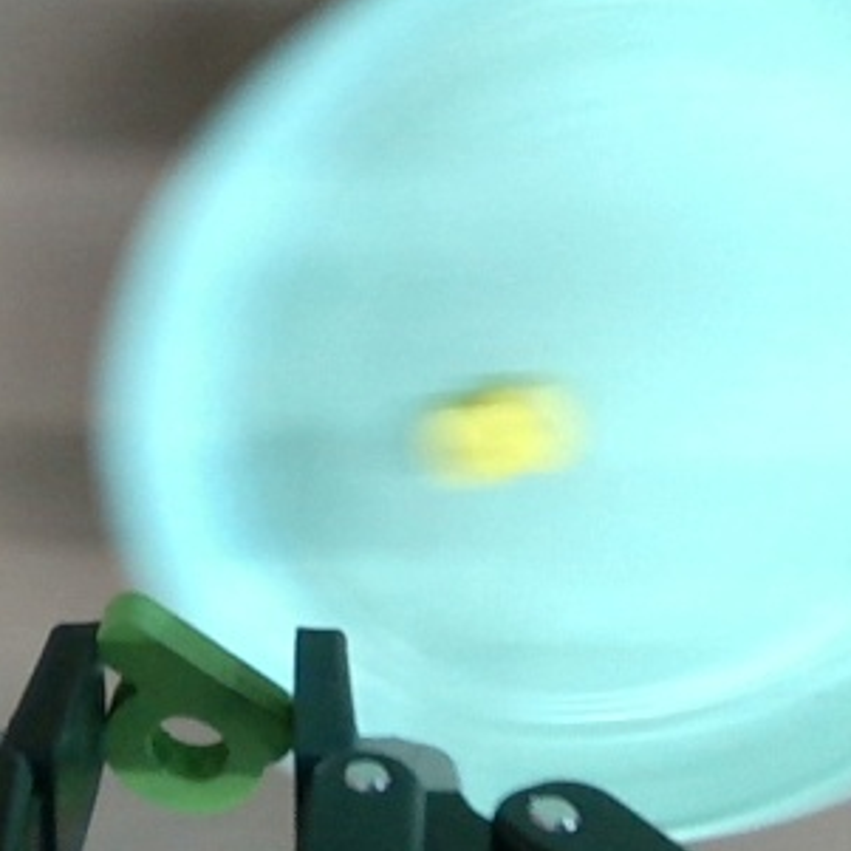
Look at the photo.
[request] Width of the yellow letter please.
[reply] 2.0cm
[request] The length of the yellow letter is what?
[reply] 3.5cm
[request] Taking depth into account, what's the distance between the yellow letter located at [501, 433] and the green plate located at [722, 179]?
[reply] 6.7cm
